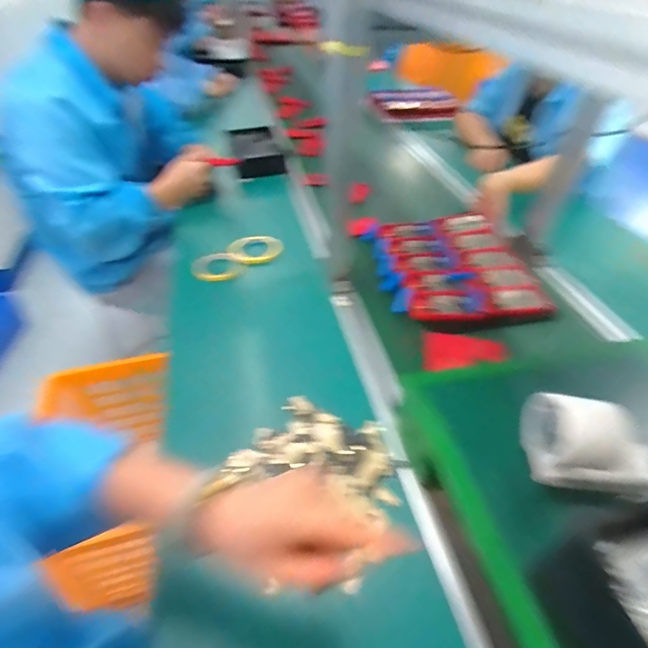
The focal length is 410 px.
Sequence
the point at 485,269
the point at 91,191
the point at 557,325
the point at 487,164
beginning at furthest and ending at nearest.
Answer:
the point at 487,164, the point at 91,191, the point at 485,269, the point at 557,325

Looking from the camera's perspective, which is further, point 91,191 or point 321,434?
point 91,191

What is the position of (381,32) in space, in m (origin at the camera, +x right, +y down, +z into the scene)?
(0.080, -0.408, 0.569)

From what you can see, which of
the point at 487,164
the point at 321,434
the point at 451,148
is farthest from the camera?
the point at 451,148

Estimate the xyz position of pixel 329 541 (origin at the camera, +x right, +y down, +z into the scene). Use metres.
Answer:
(0.004, 0.139, 0.260)

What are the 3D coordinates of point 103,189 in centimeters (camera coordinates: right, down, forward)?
(-48.3, -29.4, 89.0)

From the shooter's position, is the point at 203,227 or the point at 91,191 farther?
the point at 203,227

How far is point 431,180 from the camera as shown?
1675mm

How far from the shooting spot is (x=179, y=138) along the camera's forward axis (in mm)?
1199

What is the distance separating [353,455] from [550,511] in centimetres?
22.7

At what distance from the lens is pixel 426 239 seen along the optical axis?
87.1 cm

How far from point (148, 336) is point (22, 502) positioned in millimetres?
1088

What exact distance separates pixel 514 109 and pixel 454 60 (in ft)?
2.58

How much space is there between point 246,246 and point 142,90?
44.9cm

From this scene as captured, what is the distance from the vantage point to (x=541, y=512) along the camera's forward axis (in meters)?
0.39

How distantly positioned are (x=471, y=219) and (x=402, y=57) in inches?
50.19

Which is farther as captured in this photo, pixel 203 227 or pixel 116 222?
pixel 203 227

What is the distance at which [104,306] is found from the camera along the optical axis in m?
1.20

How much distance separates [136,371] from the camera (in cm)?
109.0

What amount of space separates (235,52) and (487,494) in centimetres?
245.1

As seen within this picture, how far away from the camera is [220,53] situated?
2.10 metres

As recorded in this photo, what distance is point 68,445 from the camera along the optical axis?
1.160 feet

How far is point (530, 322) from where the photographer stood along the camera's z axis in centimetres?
70.4
